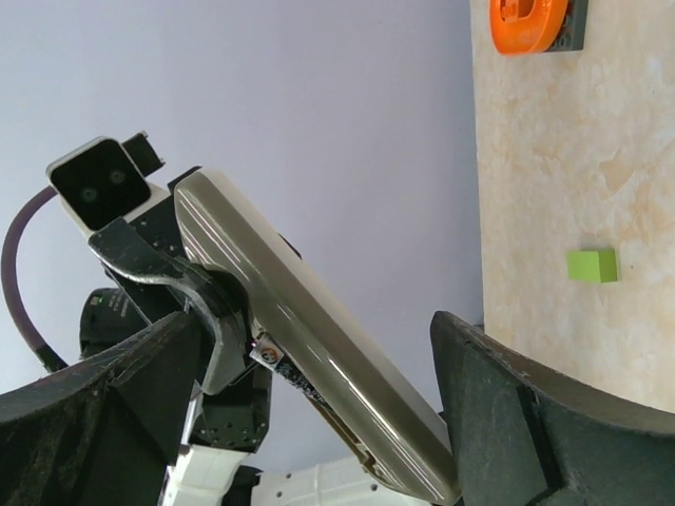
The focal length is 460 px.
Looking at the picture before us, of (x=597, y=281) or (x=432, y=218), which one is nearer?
(x=597, y=281)

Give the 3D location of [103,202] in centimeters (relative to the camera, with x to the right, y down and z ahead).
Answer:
(-13.0, -2.8, 24.9)

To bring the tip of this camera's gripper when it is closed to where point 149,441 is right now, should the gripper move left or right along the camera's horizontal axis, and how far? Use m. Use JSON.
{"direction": "left", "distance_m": 0.036}

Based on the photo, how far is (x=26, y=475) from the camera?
6.1cm

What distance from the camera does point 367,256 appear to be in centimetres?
74.6

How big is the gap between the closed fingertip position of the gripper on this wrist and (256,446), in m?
0.257

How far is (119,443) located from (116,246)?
147 mm

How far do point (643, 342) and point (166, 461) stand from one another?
0.345m

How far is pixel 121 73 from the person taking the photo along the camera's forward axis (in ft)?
2.278

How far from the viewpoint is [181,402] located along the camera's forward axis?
12.7 cm

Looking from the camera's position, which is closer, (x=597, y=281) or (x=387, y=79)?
(x=597, y=281)

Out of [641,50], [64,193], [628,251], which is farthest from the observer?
[628,251]

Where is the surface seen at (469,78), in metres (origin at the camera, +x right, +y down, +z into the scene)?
(0.202, -0.267, 0.704)

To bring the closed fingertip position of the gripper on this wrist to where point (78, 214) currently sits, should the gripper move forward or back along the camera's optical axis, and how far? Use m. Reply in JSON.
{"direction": "forward", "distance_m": 0.094}

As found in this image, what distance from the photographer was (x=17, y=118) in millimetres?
702

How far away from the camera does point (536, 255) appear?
19.81 inches

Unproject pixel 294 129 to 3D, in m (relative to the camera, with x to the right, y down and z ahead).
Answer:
(-0.067, -0.194, 0.713)

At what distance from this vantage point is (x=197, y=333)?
0.144 metres

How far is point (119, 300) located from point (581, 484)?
297mm

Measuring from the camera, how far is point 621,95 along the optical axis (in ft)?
1.097

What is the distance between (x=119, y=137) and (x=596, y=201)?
2.177 feet

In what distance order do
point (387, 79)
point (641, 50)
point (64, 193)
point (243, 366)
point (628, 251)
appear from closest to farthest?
point (243, 366)
point (64, 193)
point (641, 50)
point (628, 251)
point (387, 79)

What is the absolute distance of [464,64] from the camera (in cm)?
70.1

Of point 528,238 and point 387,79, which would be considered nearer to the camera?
point 528,238

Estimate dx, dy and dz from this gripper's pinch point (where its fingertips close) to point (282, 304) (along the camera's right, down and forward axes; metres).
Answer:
(-0.008, -0.006, -0.013)

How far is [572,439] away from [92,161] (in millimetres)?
254

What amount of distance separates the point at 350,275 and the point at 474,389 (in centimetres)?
64.4
